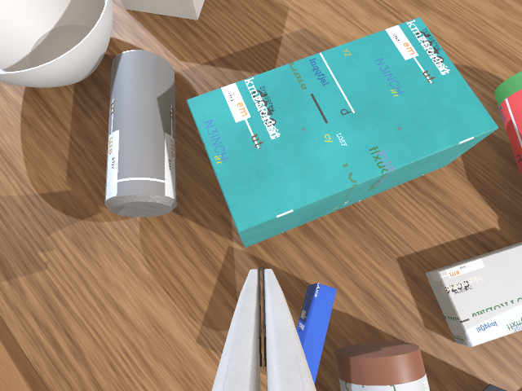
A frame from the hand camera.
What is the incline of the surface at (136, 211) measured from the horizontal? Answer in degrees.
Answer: Approx. 90 deg.
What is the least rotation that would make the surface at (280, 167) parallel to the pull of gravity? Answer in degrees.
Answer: Approx. 90 deg.
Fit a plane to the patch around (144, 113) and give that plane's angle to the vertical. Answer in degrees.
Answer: Approx. 67 deg.
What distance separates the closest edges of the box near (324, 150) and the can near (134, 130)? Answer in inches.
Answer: Approx. 0.8 in.
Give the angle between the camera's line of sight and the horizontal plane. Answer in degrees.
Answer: Approx. 73 deg.
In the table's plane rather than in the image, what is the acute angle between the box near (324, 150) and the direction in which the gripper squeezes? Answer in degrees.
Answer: Approx. 21 deg.
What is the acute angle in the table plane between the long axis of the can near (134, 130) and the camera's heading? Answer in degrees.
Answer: Approx. 2 deg.
